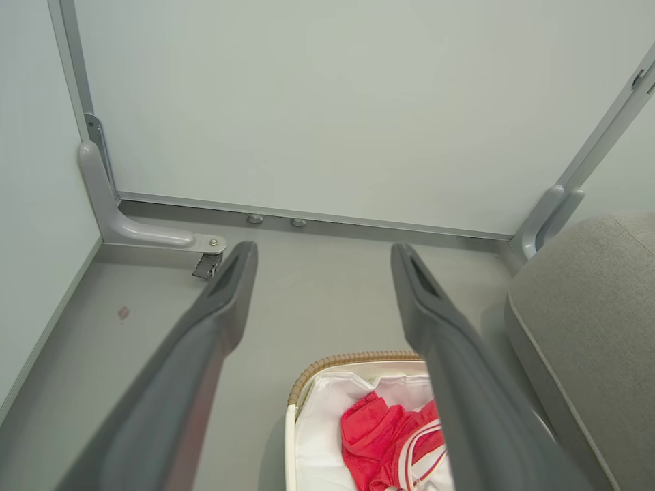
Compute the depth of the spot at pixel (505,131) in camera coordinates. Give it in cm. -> 66.0
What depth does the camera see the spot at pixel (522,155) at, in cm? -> 70.3
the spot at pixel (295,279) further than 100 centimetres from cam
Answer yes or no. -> No.
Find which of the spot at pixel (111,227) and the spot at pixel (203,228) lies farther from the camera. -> spot at pixel (203,228)
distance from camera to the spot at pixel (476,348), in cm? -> 7.0
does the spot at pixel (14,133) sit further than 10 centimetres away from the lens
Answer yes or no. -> Yes.
